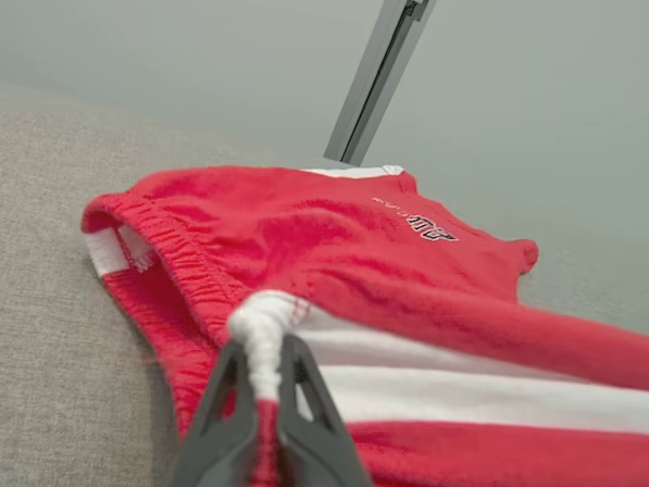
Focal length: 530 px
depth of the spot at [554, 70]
Approximately 823 millimetres.
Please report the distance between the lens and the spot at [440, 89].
Approximately 807 millimetres.
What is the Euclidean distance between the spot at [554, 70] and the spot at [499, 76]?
Approximately 82 millimetres.
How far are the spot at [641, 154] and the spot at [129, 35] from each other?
Approximately 805 millimetres.
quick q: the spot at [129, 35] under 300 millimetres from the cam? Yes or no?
No.
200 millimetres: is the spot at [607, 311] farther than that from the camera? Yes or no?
Yes.
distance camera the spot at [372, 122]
Approximately 812 millimetres.
